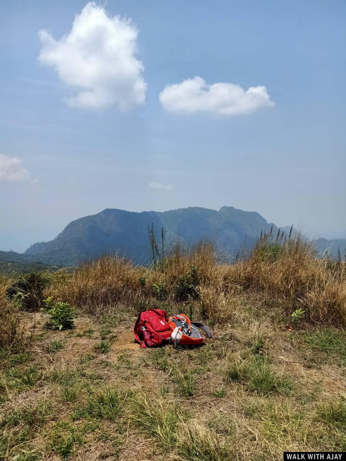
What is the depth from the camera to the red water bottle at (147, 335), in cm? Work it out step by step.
Opposite edges: (144, 326), (148, 346)
Physical span across the view ≈ 29.2 cm
Span in pixels = √((148 − 144)² + (346 − 326)²) = 20 px
Focal length ≈ 290 px
Distance = focal length × physical span / span in pixels = 290 × 29.2 / 20 = 423.4 cm
